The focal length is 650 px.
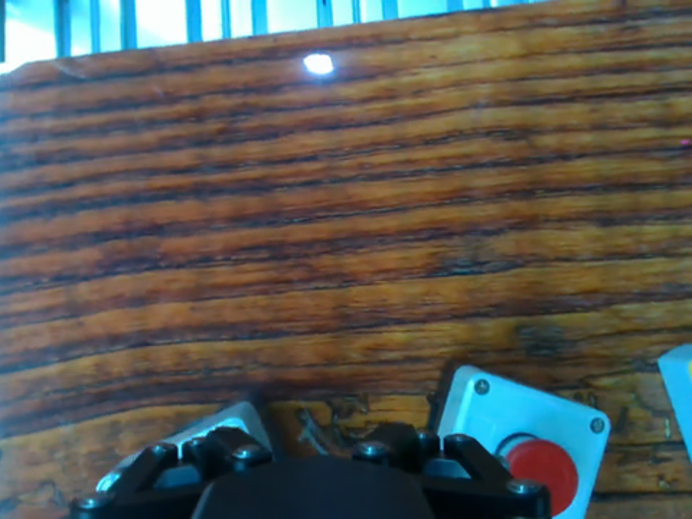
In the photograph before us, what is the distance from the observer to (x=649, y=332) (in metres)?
0.393

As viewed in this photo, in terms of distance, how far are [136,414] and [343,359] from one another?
12.6 centimetres

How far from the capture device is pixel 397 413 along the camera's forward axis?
15.17 inches

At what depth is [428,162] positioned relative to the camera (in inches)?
15.51

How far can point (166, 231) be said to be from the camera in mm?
386

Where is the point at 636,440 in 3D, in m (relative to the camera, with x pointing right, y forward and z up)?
(0.169, 0.389, -0.106)

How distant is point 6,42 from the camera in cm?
39.0

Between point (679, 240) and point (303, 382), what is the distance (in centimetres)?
23.9

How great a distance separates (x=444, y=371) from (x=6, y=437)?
259 mm

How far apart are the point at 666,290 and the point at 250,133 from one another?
0.870 feet

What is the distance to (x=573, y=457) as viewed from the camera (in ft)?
1.045

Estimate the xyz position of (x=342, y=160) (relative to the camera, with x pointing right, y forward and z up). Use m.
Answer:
(-0.002, 0.392, 0.060)

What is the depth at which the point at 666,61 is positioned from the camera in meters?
0.402

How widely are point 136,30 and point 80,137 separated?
0.242 ft

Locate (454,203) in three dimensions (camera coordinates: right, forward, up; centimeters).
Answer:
(6.5, 39.3, 3.3)

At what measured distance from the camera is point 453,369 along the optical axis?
387mm

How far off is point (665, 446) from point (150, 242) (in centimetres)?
32.5

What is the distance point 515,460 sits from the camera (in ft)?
0.970
